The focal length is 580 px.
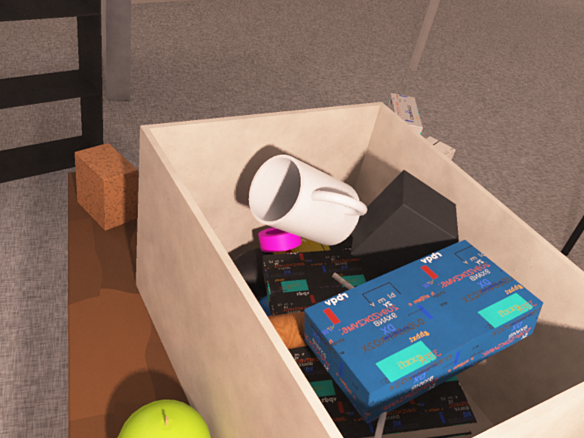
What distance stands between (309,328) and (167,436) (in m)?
0.146

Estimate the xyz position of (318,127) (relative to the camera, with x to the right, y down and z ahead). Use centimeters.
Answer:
(3.1, -10.7, 67.3)

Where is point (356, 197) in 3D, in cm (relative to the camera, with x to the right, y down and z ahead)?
(7.0, -2.3, 62.5)

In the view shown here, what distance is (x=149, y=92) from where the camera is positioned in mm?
2536

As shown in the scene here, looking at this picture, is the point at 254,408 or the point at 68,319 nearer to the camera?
the point at 254,408

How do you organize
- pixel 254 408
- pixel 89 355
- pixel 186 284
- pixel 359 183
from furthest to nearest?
pixel 359 183, pixel 89 355, pixel 186 284, pixel 254 408

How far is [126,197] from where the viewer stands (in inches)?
29.77

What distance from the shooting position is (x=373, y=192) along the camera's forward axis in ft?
2.438

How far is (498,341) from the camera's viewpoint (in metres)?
0.478

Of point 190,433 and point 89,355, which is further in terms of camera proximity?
point 89,355

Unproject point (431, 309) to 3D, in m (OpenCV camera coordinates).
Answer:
(0.115, 0.074, 0.477)

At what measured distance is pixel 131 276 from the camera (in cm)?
70.8

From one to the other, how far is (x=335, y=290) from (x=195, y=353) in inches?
6.39

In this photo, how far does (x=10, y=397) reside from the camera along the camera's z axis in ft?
4.317

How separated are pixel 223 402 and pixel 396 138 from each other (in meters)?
0.366

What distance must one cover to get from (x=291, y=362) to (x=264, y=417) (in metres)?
0.072

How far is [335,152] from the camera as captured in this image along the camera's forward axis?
0.715 m

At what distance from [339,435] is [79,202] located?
57.4 centimetres

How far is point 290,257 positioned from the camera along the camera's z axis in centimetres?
65.0

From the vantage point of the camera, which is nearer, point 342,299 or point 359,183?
point 342,299

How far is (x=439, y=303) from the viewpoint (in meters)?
0.482

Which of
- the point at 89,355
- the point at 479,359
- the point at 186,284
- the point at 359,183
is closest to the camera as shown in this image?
the point at 479,359

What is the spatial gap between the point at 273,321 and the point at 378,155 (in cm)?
29.7
